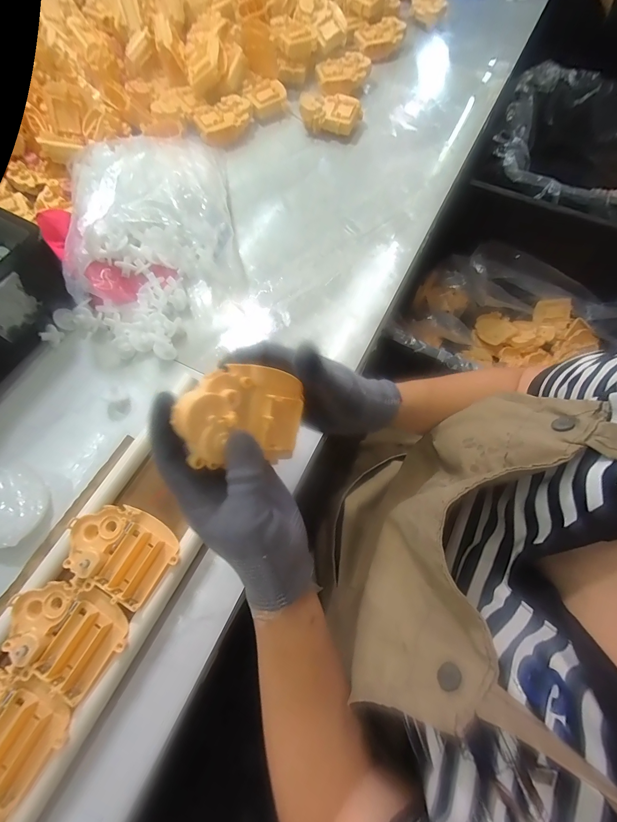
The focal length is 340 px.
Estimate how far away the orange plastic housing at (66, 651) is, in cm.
28.5
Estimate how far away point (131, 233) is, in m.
0.40
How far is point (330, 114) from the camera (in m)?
0.56
